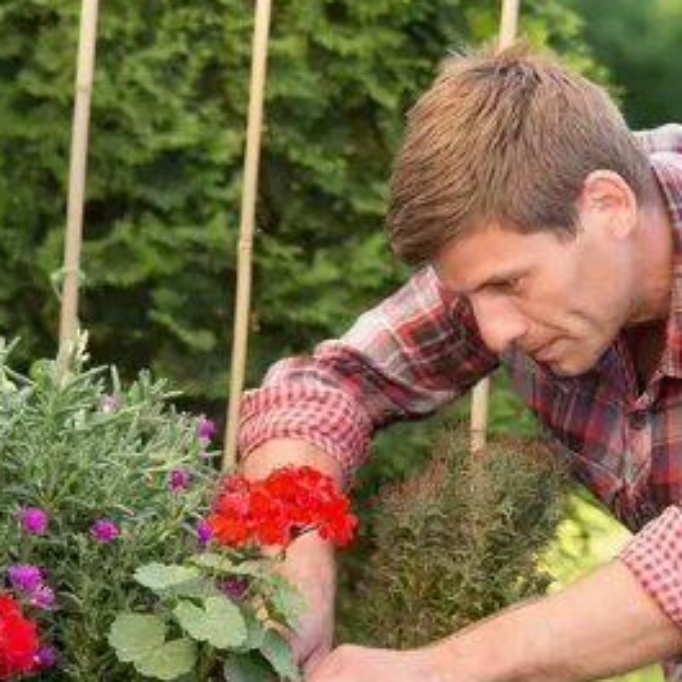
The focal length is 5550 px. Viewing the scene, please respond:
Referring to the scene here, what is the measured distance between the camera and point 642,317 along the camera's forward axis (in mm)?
5498

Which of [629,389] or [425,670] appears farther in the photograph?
[629,389]

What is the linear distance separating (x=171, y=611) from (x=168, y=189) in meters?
3.03

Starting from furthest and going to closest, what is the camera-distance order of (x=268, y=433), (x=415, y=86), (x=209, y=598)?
(x=415, y=86)
(x=268, y=433)
(x=209, y=598)

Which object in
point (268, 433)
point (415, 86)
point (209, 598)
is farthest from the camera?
point (415, 86)

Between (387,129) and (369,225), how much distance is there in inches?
6.5

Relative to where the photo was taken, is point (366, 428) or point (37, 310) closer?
point (366, 428)

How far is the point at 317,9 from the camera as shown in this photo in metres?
7.64

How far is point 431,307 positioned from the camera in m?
5.74

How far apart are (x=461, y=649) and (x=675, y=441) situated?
0.79 m

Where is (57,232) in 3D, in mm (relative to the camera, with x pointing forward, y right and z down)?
(7844, -399, -153)

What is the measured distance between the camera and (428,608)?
19.3 feet

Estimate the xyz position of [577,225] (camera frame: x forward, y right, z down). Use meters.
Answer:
(5.20, 0.22, -0.11)

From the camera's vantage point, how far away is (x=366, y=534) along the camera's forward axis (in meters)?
7.51

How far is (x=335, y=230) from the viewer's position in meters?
7.80

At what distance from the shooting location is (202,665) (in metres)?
4.79

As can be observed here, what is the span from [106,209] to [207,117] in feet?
0.79

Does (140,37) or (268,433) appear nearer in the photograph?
(268,433)

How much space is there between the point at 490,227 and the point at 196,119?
2.60 metres

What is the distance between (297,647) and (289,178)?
290cm

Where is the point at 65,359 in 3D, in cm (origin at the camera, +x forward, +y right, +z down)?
(529, -26, 2)

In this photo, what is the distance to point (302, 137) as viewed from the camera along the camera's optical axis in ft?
25.3

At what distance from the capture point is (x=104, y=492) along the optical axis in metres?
4.99
